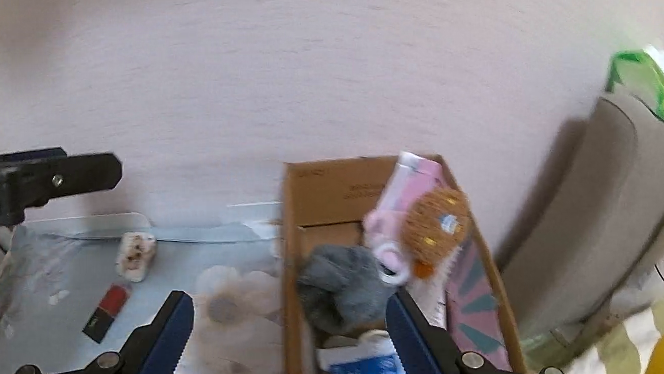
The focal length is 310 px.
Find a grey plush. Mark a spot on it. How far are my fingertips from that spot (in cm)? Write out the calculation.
Where the fingertips would meet: at (289, 298), depth ≈ 12.9 cm
Grey plush: at (344, 295), depth ≈ 23.3 cm
Ahead = object depth - fingertip depth = 23.3 - 12.9 = 10.4 cm
Right of the fingertips ≈ 4.4 cm
Down from the fingertips ≈ 2.8 cm
Straight-line distance = sqrt(ahead^2 + right^2 + down^2) = sqrt(10.4^2 + 4.4^2 + 2.8^2) = 11.6 cm
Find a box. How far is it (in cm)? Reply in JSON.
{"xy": [327, 197], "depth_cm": 35.9}
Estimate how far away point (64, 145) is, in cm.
29.6
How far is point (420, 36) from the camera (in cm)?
23.6
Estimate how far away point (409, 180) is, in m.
0.332
